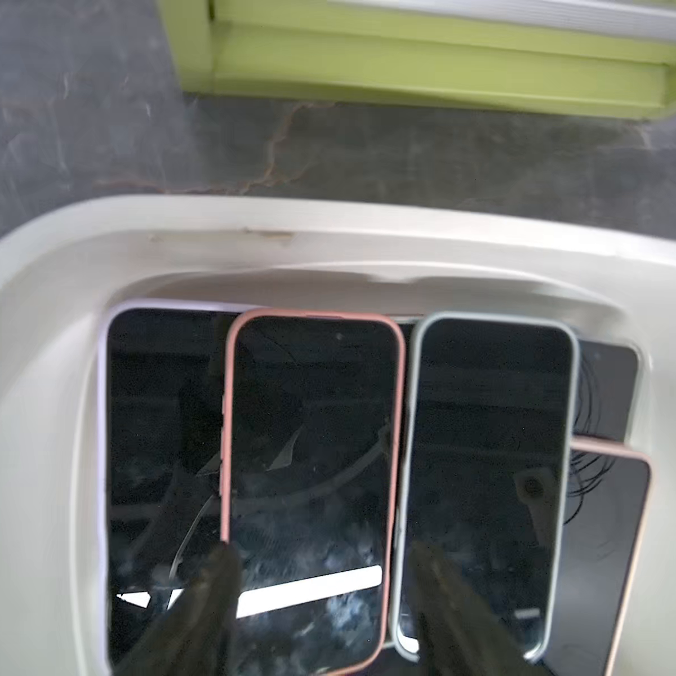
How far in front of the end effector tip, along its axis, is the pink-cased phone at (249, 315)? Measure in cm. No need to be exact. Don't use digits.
Eight centimetres
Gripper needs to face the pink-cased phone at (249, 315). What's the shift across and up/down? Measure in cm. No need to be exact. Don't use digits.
Left: three centimetres; up: three centimetres
